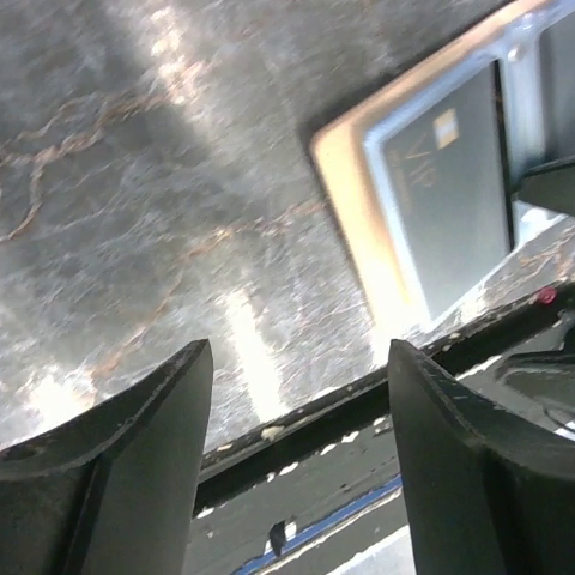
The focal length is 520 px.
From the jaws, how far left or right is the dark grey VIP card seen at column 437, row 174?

Just about 1.9 in to the right.

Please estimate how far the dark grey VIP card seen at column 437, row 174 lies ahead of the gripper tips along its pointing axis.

Close to 2.5 in.

